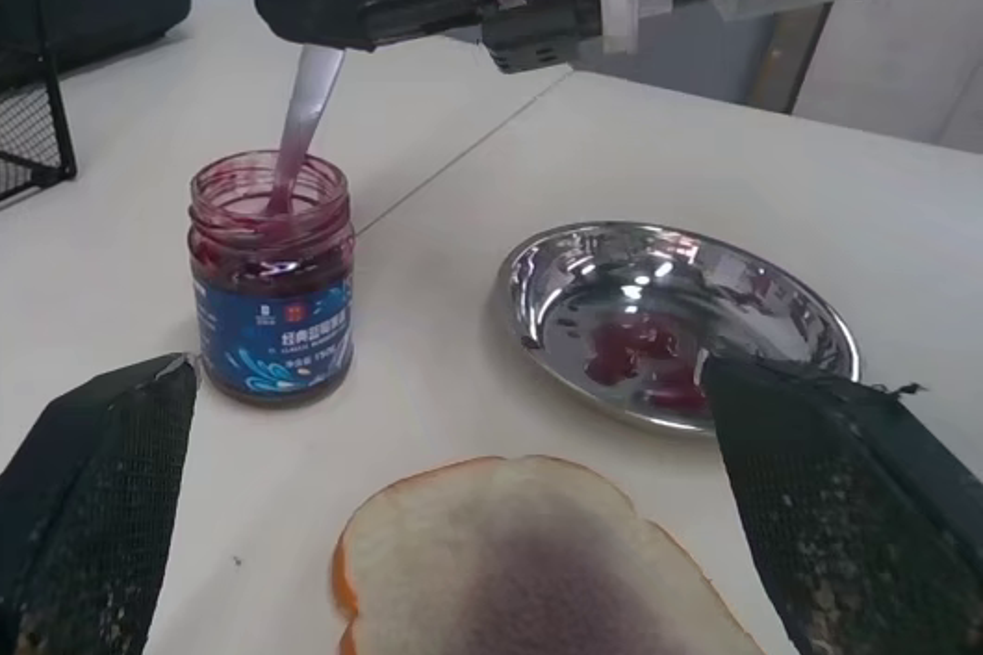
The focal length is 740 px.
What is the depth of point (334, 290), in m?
0.25
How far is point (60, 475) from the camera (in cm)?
6.5
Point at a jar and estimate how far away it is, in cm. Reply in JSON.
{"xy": [271, 277], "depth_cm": 23.1}
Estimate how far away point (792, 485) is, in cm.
7.9
